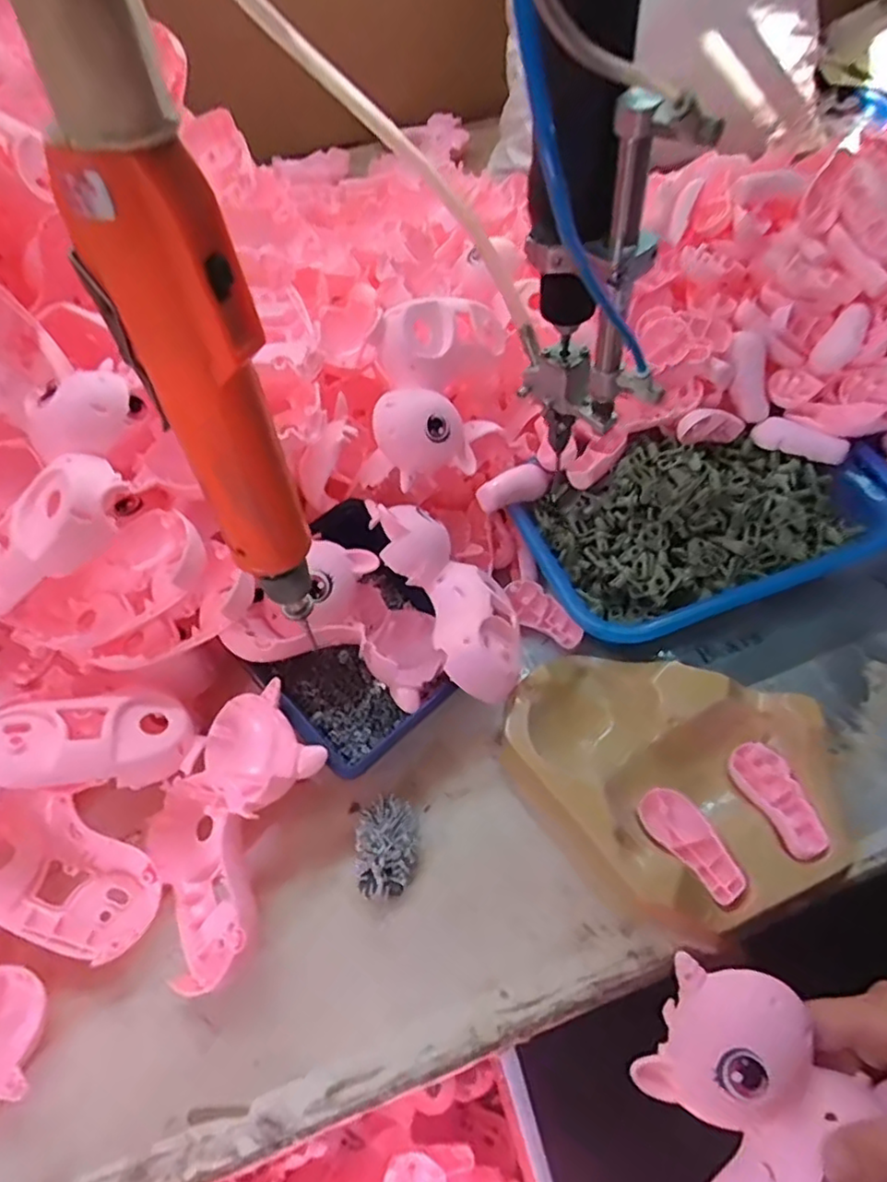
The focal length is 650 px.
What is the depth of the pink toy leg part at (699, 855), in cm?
36.9
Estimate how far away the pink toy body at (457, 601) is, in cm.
42.3
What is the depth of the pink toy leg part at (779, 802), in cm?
37.8
